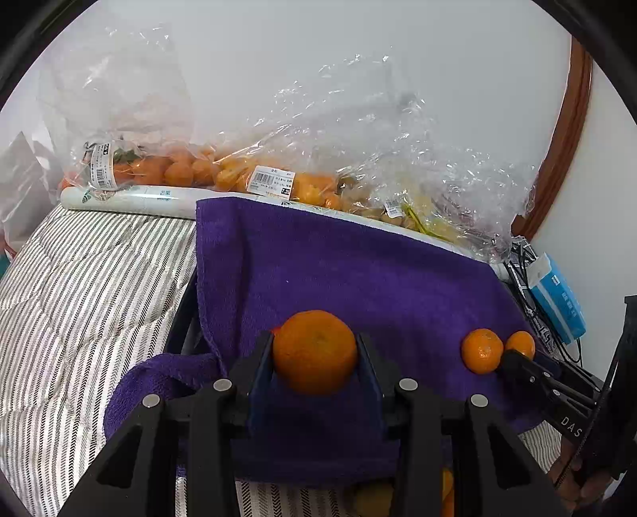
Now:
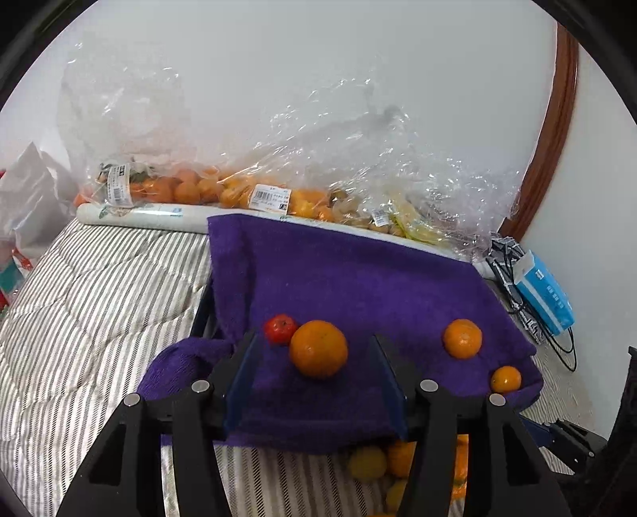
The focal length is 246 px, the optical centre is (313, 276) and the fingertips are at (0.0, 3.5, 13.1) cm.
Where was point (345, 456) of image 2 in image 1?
[351, 494]
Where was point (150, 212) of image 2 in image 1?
[135, 194]
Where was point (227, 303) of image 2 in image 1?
[214, 306]
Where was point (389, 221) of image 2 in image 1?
[402, 213]
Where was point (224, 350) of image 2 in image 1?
[206, 368]
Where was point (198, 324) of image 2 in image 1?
[175, 331]
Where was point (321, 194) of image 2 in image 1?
[328, 179]
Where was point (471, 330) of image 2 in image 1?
[492, 342]
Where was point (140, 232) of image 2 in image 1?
[125, 218]
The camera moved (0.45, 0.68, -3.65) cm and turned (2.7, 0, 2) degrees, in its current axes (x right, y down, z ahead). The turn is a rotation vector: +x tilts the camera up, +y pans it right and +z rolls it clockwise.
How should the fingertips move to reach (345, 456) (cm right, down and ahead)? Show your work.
In image 1: (351, 494)
Lens distortion: too large to triangulate
Estimated depth ≈ 13.0 cm
Right of the camera ≈ 2.1 cm
Down from the camera ≈ 12.0 cm
From the fingertips = (right, down, depth) - fingertips = (2.1, 12.0, 13.0) - (0.0, 3.5, 13.1) = (2.1, 8.5, -0.1) cm
Is that point where the fingertips would close? no
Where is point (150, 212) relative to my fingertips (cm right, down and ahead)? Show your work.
In image 1: (135, 194)
Lens distortion: too large to triangulate
Estimated depth ≈ 24.0 cm
Right of the camera ≈ -19.7 cm
Down from the camera ≈ -7.7 cm
From the fingertips = (right, down, depth) - fingertips = (-19.7, -7.7, 24.0) - (0.0, 3.5, 13.1) = (-19.7, -11.2, 10.9) cm
Is that point where the fingertips would close? no
